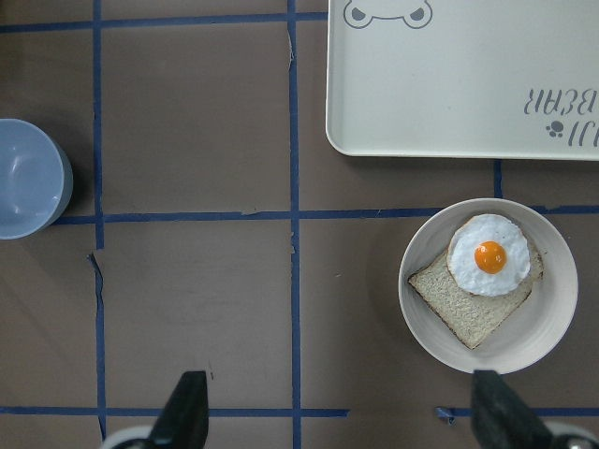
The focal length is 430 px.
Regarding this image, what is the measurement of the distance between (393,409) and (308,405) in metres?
0.102

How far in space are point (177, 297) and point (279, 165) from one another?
0.204 m

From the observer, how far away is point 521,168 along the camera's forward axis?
512 millimetres

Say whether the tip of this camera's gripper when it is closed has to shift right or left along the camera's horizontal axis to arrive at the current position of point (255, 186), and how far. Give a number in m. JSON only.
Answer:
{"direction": "left", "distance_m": 0.068}

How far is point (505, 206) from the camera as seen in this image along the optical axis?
489 mm

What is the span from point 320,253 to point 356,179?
0.323 feet

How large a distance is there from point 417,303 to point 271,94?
0.302 metres

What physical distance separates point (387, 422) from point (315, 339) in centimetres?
13.1

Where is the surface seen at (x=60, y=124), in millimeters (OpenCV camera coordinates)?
(-299, -126, 536)

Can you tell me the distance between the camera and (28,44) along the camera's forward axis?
537 millimetres

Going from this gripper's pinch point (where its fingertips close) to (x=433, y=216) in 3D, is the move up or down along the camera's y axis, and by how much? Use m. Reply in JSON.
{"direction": "up", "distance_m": 0.069}

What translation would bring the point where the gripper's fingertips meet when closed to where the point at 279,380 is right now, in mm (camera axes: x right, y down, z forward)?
(-40, 129, 364)

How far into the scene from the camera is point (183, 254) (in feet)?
1.735

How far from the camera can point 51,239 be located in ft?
1.759

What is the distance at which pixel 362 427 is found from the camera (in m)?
0.520

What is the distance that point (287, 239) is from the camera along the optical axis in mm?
523

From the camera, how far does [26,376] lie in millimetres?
537

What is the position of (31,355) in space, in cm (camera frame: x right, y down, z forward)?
(-33.6, 16.1, 53.7)

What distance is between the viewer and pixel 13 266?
53.8 cm

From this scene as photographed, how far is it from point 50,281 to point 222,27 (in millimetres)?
377

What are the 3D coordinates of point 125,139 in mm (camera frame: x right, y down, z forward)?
(-216, -106, 532)

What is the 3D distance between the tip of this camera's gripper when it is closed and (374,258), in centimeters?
36.7
